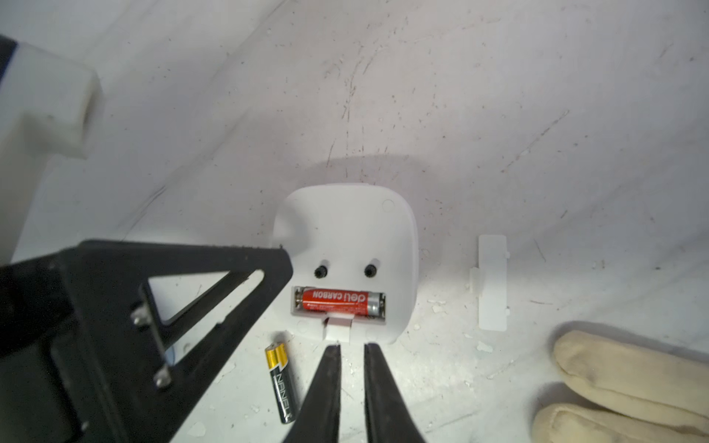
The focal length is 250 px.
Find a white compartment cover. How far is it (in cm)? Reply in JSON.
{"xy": [493, 284], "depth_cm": 16.4}
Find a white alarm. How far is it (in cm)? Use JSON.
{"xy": [345, 234], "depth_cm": 14.9}
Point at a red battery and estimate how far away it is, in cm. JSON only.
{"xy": [339, 302], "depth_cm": 14.7}
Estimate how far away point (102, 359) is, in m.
0.071
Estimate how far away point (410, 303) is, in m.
0.138
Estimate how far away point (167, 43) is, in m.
0.236
